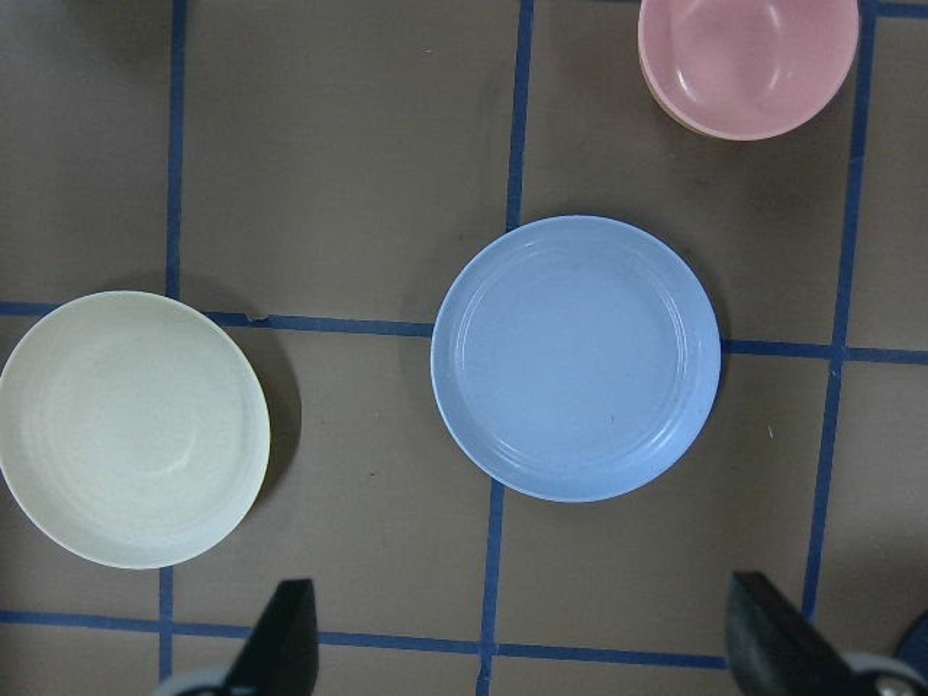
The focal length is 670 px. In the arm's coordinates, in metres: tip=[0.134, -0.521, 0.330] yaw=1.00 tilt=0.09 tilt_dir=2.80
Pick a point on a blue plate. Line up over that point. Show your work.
Blue plate: pixel (574, 341)
Where the gripper would land: (494, 415)
Gap right in the picture ≈ 0.059 m
Gap up in the picture ≈ 0.052 m
Picture right, in the arm's axes = (cos(yaw), sin(yaw)) = (cos(1.00), sin(1.00)) = (0.540, 0.841)
Picture up, in the arm's axes = (-sin(yaw), cos(yaw)) = (-0.841, 0.540)
Move = gap right × picture right + gap up × picture up = 0.059 × (0.540, 0.841) + 0.052 × (-0.841, 0.540) = (-0.012, 0.078) m
Target = tip + move = (0.134, -0.521) + (-0.012, 0.078) = (0.122, -0.443) m
Distance to move = √((-0.012)² + 0.078²) = 0.079 m
Lined up before the move (within 0.02 m)? 0.079 ≥ 0.02, so no
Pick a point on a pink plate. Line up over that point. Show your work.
Pink plate: pixel (740, 68)
Where the gripper would land: (494, 415)
Gap right in the picture ≈ 0.174 m
Gap up in the picture ≈ 0.239 m
Picture right, in the arm's axes = (cos(yaw), sin(yaw)) = (cos(1.00), sin(1.00)) = (0.540, 0.841)
Picture up, in the arm's axes = (-sin(yaw), cos(yaw)) = (-0.841, 0.540)
Move = gap right × picture right + gap up × picture up = 0.174 × (0.540, 0.841) + 0.239 × (-0.841, 0.540) = (-0.107, 0.275) m
Target = tip + move = (0.134, -0.521) + (-0.107, 0.275) = (0.027, -0.246) m
Distance to move = √((-0.107)² + 0.275²) = 0.295 m
Lined up before the move (within 0.02 m)? 0.295 ≥ 0.02, so no
